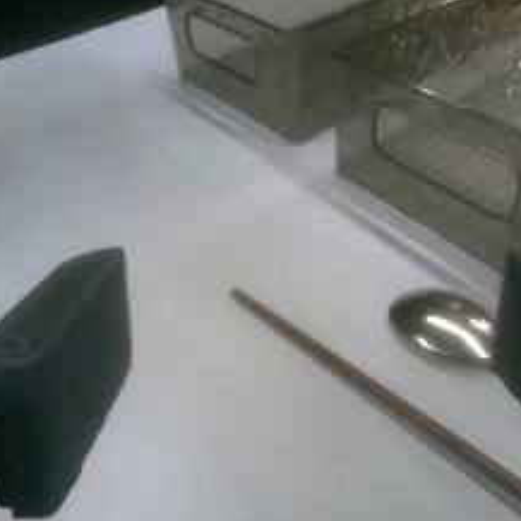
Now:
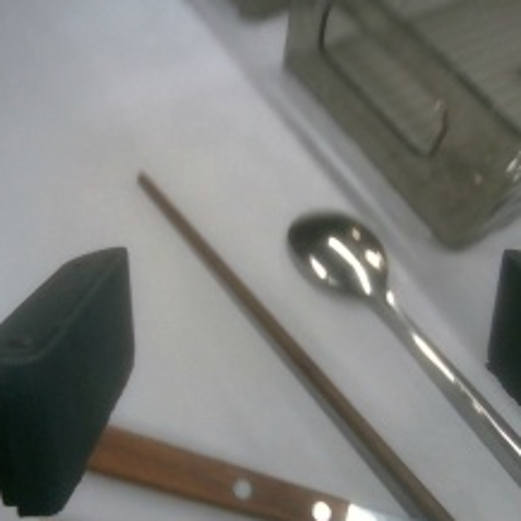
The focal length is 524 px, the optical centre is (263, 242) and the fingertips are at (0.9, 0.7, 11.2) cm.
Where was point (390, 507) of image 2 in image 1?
out of view
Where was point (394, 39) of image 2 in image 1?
[450, 121]
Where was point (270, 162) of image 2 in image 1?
[350, 256]
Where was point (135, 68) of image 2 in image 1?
[204, 200]
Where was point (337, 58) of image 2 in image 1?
[389, 154]
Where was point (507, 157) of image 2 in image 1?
out of view
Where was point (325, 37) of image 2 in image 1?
[376, 136]
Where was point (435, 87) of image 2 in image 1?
[502, 152]
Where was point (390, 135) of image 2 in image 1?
[462, 208]
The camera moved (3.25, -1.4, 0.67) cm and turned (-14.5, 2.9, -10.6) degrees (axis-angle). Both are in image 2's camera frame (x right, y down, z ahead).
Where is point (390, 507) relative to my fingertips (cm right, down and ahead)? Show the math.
In image 1: out of view, so can't triangulate
Depth ~ 18.4 cm
Right of the camera = (x - centre x) * depth / focal length = (390 - 263) * 18.4 / 524 = 4.5 cm
Down from the camera = (y - centre y) * depth / focal length = (507 - 242) * 18.4 / 524 = 9.3 cm
Offset = (right, down, depth) - fingertips = (4.5, 9.3, 18.4) - (0.9, 0.7, 11.2) = (3.6, 8.6, 7.2) cm
If I closed now, would that point be between the fingertips? no
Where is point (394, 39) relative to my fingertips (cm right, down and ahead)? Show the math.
In image 1: (450, 121)
Lens distortion: small
Corrected for the turn = (450, 121) rotated by (14.5, -2.9, 10.6) degrees = (468, 12)
Disparity in x = 468 - 394 = 74 px
Pixels from centre = 468 - 263 = 205 px
Depth = (focal length * move right - pixels from centre * move ahead) / disparity = (524 * 3.25 - 205 * 0.67) / 74 = (1703 - 137.35) / 74 = 1565.65 / 74 = 21.2 cm
Right of the camera = (x - centre x) * depth / focal length = (394 - 263) * 21.2 / 524 = 5.3 cm
Down from the camera = (y - centre y) * depth / focal length = (39 - 242) * 21.2 / 524 = -8.2 cm
Offset = (right, down, depth) - fingertips = (5.3, -8.2, 21.2) - (0.9, 0.7, 11.2) = (4.4, -8.9, 10.0) cm
If I closed now, would that point be between the fingertips? no
